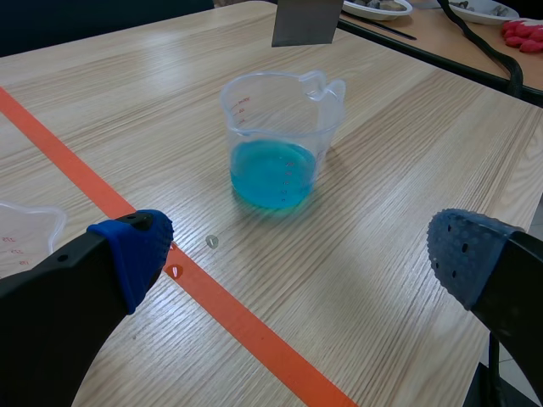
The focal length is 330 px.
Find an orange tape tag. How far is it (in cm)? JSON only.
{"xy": [316, 390], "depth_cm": 19.7}
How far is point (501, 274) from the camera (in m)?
0.08
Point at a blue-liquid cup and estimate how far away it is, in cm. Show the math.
Location: (283, 116)
Opposite edges: (282, 72), (284, 206)
Size in the image = sqrt((284 - 282)^2 + (206 - 72)^2) = 134 px
Physical size ≈ 11.4 cm
Depth = focal length * physical size / size in the image = 330 * 11.4 / 134 = 28.1 cm
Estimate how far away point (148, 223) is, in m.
0.10
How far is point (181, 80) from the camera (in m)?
0.43
